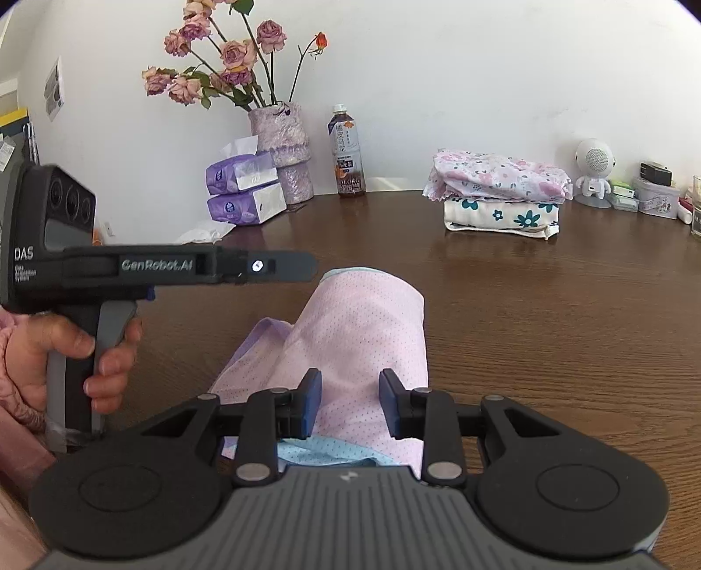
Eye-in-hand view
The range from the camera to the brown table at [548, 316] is 0.251 m.
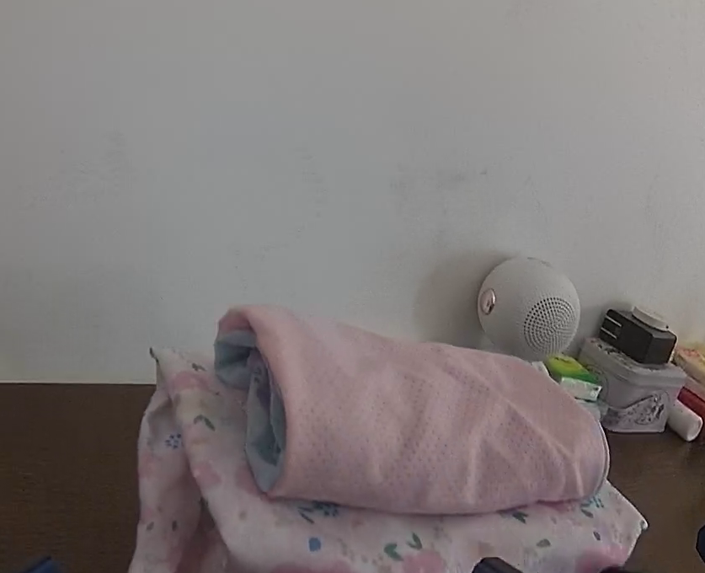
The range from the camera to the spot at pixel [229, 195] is 0.423 m.
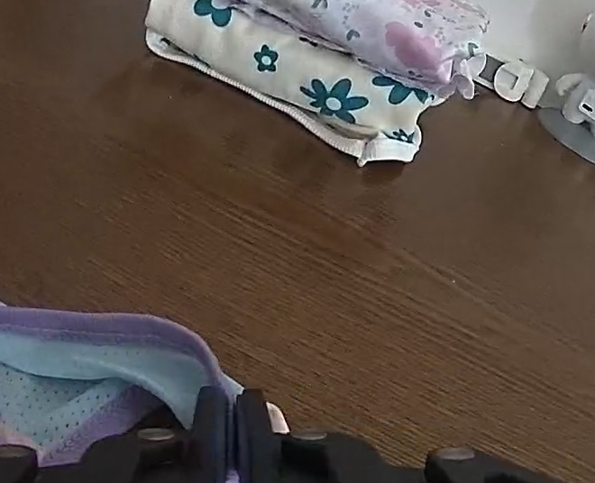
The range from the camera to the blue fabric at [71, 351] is 0.180 m.
